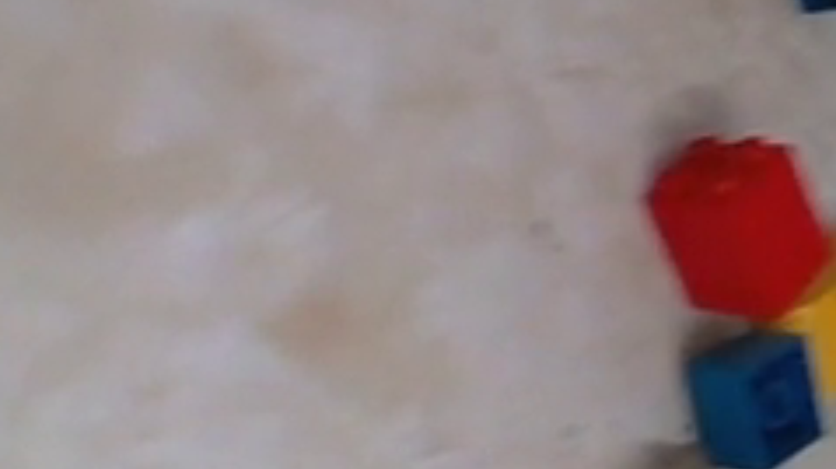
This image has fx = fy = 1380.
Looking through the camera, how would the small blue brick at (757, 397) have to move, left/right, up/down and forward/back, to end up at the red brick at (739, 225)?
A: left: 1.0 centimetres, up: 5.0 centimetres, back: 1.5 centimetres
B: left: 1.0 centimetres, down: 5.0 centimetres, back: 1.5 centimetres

A

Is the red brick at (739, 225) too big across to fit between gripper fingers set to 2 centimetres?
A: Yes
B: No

A

